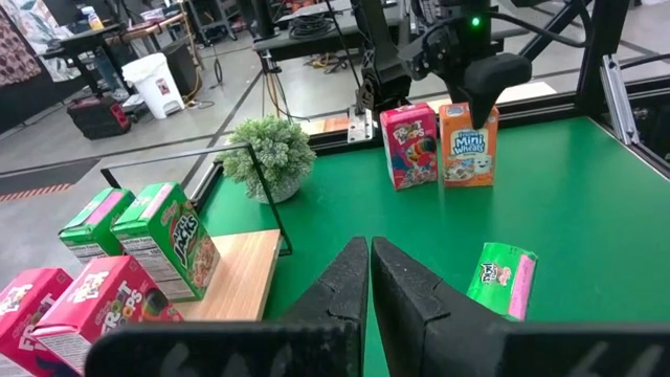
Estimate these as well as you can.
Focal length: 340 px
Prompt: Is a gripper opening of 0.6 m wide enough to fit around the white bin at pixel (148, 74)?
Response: Yes.

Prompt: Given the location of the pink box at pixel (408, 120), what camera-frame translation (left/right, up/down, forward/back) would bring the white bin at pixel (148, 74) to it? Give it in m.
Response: right: 1.999 / down: 1.067 / back: 2.878

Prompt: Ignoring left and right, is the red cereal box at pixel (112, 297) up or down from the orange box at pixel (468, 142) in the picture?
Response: down

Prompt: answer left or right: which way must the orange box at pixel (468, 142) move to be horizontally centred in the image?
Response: left

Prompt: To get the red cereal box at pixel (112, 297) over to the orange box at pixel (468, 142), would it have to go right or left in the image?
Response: right

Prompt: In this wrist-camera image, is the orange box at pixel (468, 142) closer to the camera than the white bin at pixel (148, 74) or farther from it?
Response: closer

